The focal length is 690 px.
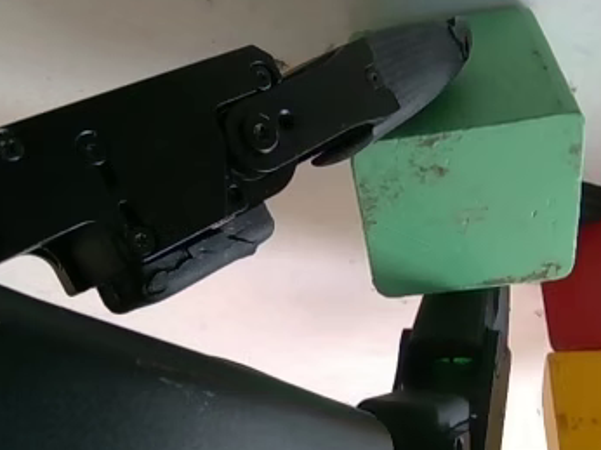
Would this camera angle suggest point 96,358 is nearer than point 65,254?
Yes

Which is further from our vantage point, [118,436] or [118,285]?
[118,285]

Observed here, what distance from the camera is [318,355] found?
362 millimetres

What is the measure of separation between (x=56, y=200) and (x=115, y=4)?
0.110 m

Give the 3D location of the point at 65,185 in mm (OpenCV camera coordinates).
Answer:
(-28, -5, 82)

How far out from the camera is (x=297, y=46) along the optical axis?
0.598 ft

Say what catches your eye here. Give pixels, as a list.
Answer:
- green block [475,176]

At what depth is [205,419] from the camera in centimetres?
6.8

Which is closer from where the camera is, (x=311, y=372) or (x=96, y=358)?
(x=96, y=358)

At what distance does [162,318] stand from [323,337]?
0.080 m

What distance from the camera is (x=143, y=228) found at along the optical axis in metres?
0.087

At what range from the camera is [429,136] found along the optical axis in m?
0.127

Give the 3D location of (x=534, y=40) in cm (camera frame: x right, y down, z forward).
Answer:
(5.0, -4.0, 14.6)

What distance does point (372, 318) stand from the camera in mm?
319

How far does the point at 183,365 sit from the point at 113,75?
0.145 m

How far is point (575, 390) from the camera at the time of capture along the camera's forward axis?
21.1 cm

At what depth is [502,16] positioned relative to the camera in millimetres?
160

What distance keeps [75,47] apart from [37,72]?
1.7cm
